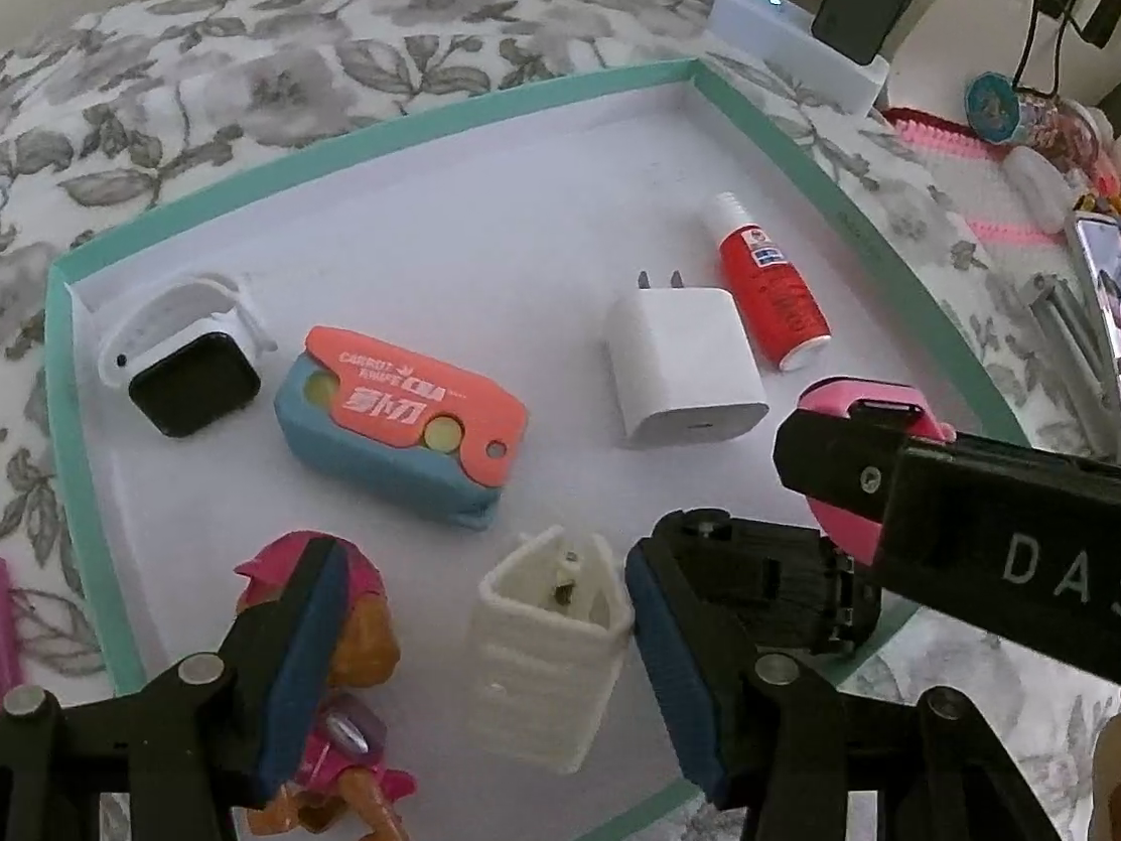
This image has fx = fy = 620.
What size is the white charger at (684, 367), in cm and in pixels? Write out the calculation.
True span ≈ 4.9 cm
Opposite edges: (668, 285), (700, 441)
Span in the image = √((700 - 668)² + (441 - 285)²) = 159 px
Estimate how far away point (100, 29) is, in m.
0.314
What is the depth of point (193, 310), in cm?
18.8
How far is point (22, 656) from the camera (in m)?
0.148
